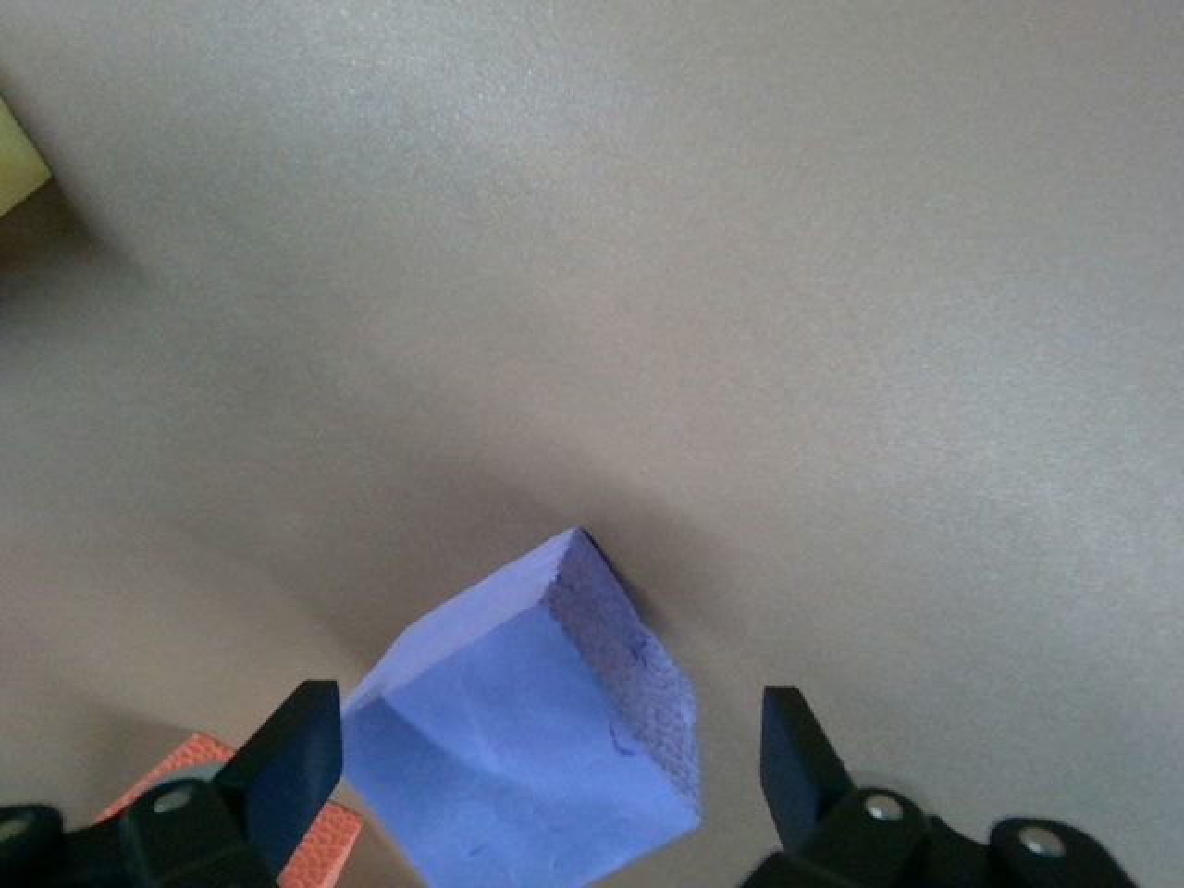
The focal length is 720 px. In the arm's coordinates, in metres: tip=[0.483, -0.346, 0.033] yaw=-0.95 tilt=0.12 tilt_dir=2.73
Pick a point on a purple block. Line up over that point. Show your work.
Purple block: pixel (528, 740)
Going straight down, the gripper lands at: (552, 723)
Offset right in the image ≈ -0.001 m
Offset up in the image ≈ 0.007 m, ignoring height (the point only appears below the landing spot because of the viewpoint)
Image right, in the arm's axes = (cos(yaw), sin(yaw)) = (cos(-0.95), sin(-0.95)) = (0.582, -0.813)
Image up, in the arm's axes = (-sin(yaw), cos(yaw)) = (0.813, 0.582)
Move = offset right × image right + offset up × image up = -0.001 × (0.582, -0.813) + 0.007 × (0.813, 0.582) = (0.005, 0.005) m
New position = tip + move = (0.483, -0.346) + (0.005, 0.005) = (0.488, -0.341) m
Distance to move = √(0.005² + 0.005²) = 0.007 m
Lined up before the move (within 0.02 m)? 0.007 < 0.02, so yes
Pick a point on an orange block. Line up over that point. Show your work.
Orange block: pixel (322, 850)
Going straight down, the gripper lands at: (552, 723)
Offset right in the image ≈ -0.073 m
Offset up in the image ≈ -0.056 m
Image right, in the arm's axes = (cos(yaw), sin(yaw)) = (cos(-0.95), sin(-0.95)) = (0.582, -0.813)
Image up, in the arm's axes = (-sin(yaw), cos(yaw)) = (0.813, 0.582)
Move = offset right × image right + offset up × image up = -0.073 × (0.582, -0.813) + (-0.056) × (0.813, 0.582) = (-0.088, 0.027) m
New position = tip + move = (0.483, -0.346) + (-0.088, 0.027) = (0.395, -0.319) m
Distance to move = √((-0.088)² + 0.027²) = 0.092 m
Lined up before the move (within 0.02 m)? 0.092 ≥ 0.02, so no
